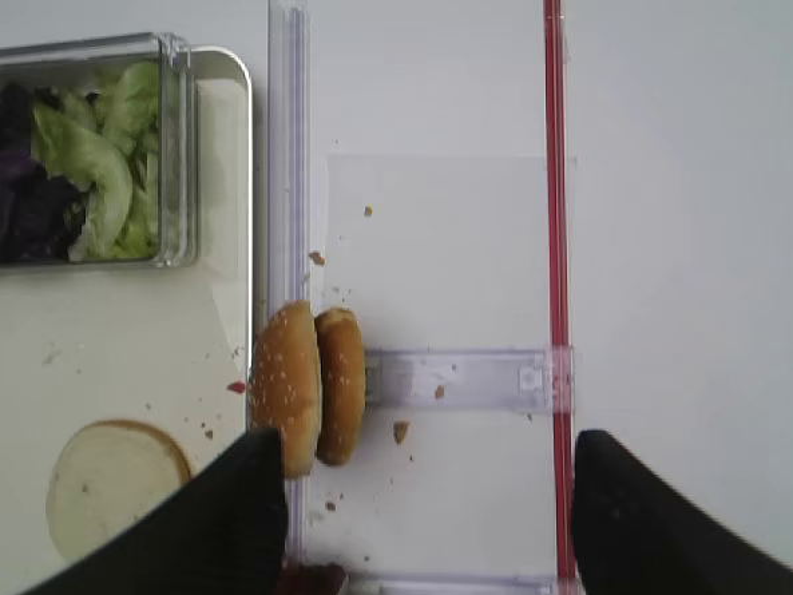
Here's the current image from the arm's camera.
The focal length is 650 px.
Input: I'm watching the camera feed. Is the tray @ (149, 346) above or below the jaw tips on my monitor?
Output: Above
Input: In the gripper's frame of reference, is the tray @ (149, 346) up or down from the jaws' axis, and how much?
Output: Down: 10.9 cm
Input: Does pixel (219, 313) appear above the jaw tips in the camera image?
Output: Yes
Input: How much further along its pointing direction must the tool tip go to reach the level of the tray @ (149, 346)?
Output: 28.5 cm
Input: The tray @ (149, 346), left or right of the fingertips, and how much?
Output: Left: 17.9 cm
